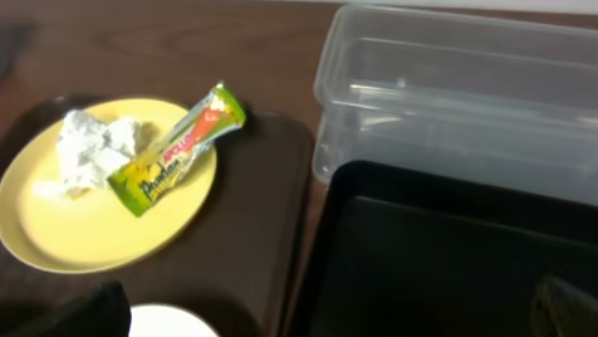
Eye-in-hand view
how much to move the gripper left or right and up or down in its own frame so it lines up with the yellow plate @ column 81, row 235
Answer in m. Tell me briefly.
Go 0.203 m left and 0.124 m down.
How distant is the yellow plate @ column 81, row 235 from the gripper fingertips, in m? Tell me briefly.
0.318 m, roughly.
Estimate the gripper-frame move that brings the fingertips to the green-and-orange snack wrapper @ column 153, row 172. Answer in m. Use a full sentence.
Move the gripper 0.150 m left, 0.085 m down and 0.251 m forward.
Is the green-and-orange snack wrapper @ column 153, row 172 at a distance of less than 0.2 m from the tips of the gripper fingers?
Nope.
